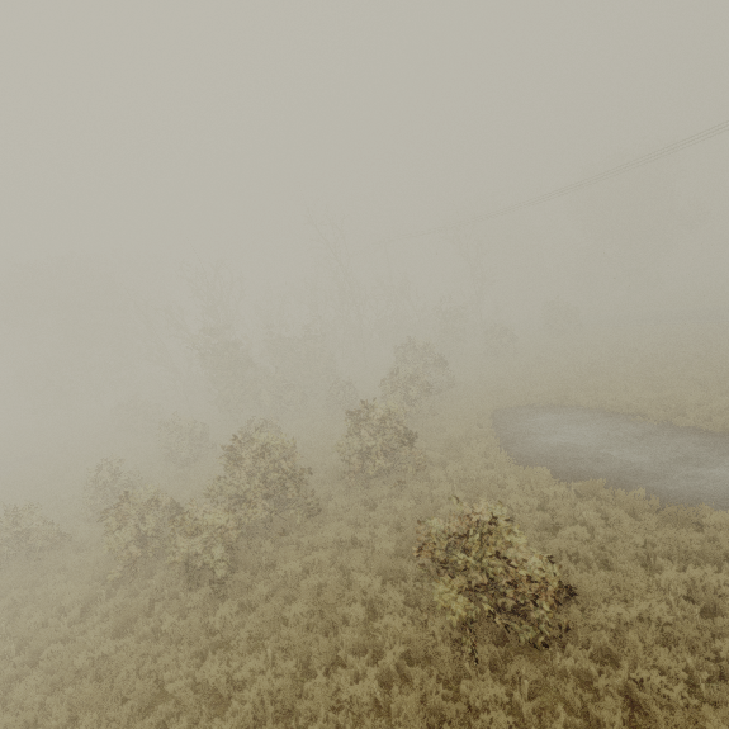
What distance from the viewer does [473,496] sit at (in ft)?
38.7

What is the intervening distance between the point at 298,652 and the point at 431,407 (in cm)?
1370

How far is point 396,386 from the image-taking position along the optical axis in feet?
61.3

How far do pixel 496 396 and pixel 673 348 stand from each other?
11.4 m

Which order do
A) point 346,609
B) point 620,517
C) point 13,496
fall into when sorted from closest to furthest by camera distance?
point 346,609
point 620,517
point 13,496

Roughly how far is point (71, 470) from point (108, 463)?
768cm

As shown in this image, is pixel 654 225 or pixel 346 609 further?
pixel 654 225

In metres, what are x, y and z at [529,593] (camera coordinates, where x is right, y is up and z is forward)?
(2.67, -3.73, 6.58)

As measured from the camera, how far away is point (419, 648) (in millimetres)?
7057

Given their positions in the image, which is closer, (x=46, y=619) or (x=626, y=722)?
(x=626, y=722)

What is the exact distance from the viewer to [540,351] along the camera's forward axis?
29034 millimetres

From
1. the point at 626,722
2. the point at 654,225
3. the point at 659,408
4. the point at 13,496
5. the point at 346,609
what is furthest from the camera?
the point at 654,225

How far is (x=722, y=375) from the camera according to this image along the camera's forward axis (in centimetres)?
1780

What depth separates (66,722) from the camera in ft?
22.6

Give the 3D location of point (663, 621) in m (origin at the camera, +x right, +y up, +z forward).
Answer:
(4.86, -4.19, 6.63)

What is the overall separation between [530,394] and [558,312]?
16.8 meters

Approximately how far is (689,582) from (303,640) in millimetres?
6960

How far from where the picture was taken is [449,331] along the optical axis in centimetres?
3117

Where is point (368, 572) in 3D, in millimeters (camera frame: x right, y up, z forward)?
(85, -4721, 9156)

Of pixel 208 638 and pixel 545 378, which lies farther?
pixel 545 378
